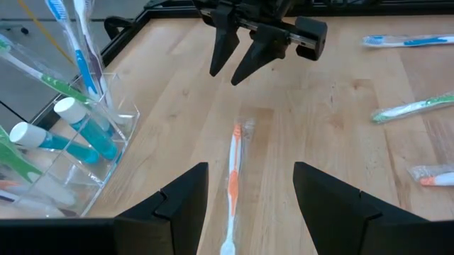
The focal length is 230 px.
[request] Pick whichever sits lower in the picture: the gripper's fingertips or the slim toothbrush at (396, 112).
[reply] The gripper's fingertips are lower in the picture.
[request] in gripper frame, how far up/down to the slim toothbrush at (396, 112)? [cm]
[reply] Move 2.4 centimetres down.
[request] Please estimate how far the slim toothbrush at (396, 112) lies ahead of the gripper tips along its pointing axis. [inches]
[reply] Still 7.4 inches.
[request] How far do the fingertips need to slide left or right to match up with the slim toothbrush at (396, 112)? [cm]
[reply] 20.5 centimetres right, roughly.
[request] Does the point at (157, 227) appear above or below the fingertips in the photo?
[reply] In the photo, the point at (157, 227) is below the fingertips.
